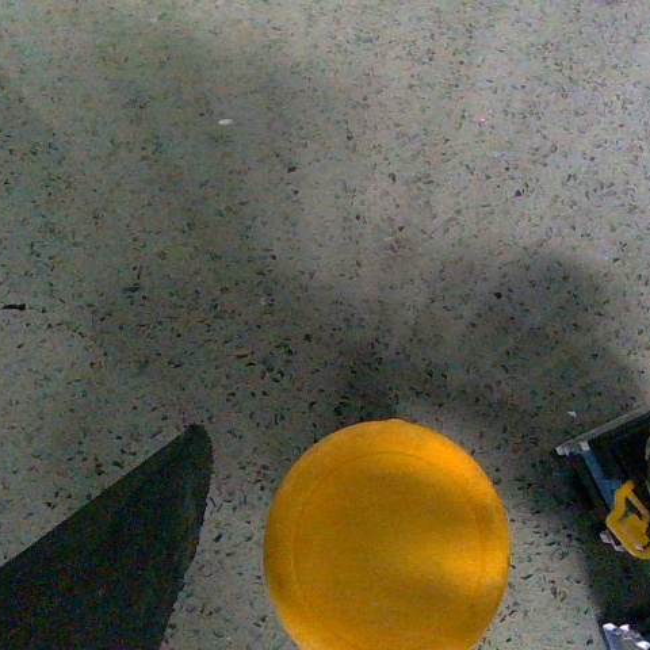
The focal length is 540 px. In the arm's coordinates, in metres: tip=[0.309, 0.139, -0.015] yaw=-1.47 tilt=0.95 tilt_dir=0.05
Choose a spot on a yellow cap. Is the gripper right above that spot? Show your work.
Yellow cap: at (387, 538)
Going straight down, the gripper lands at: (424, 446)
Offset right in the picture ≈ -0.009 m
Offset up in the picture ≈ -0.018 m
Picture right, in the arm's axes = (cos(yaw), sin(yaw)) = (cos(-1.47), sin(-1.47)) = (0.101, -0.995)
Picture up, in the arm's axes = (-sin(yaw), cos(yaw)) = (0.995, 0.101)
Move = offset right × picture right + offset up × picture up = -0.009 × (0.101, -0.995) + (-0.018) × (0.995, 0.101) = (-0.019, 0.007) m
Target = tip + move = (0.309, 0.139) + (-0.019, 0.007) = (0.290, 0.146) m
Length of the move = √((-0.019)² + 0.007²) = 0.02025 m
Lined up (within 0.02 m)? 0.02025 ≥ 0.02, so no
